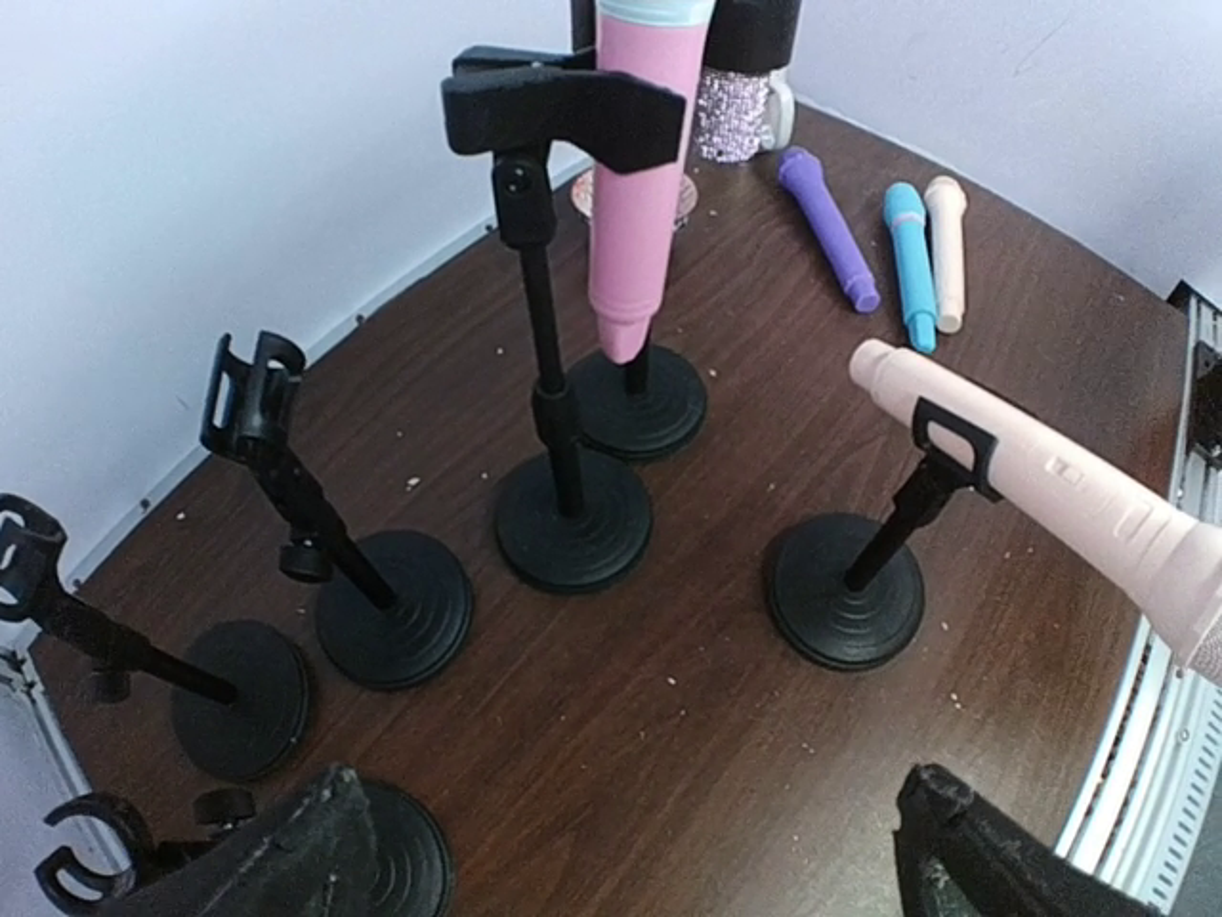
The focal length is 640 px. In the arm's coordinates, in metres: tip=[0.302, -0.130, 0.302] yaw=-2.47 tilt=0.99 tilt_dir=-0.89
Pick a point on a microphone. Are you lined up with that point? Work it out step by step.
Microphone: pixel (1142, 543)
Going straight down, the gripper lands at: (642, 836)
Gap right in the picture ≈ 0.167 m
Gap up in the picture ≈ 0.067 m
Picture right, in the arm's axes = (cos(yaw), sin(yaw)) = (cos(-2.47), sin(-2.47)) = (-0.783, -0.622)
Picture up, in the arm's axes = (-sin(yaw), cos(yaw)) = (0.622, -0.783)
Move = gap right × picture right + gap up × picture up = 0.167 × (-0.783, -0.622) + 0.067 × (0.622, -0.783) = (-0.089, -0.156) m
New position = tip + move = (0.302, -0.130) + (-0.089, -0.156) = (0.213, -0.286) m
Distance to move = √((-0.089)² + (-0.156)²) = 0.180 m
Lined up (within 0.02 m)? 0.180 ≥ 0.02, so no
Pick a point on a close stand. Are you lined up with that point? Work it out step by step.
Close stand: pixel (846, 587)
Going straight down, the gripper lands at: (642, 836)
Gap right in the picture ≈ 0.134 m
Gap up in the picture ≈ 0.152 m
Picture right, in the arm's axes = (cos(yaw), sin(yaw)) = (cos(-2.47), sin(-2.47)) = (-0.783, -0.622)
Picture up, in the arm's axes = (-sin(yaw), cos(yaw)) = (0.622, -0.783)
Move = gap right × picture right + gap up × picture up = 0.134 × (-0.783, -0.622) + 0.152 × (0.622, -0.783) = (-0.010, -0.202) m
New position = tip + move = (0.302, -0.130) + (-0.010, -0.202) = (0.292, -0.332) m
Distance to move = √((-0.010)² + (-0.202)²) = 0.202 m
Lined up (within 0.02 m)? 0.202 ≥ 0.02, so no
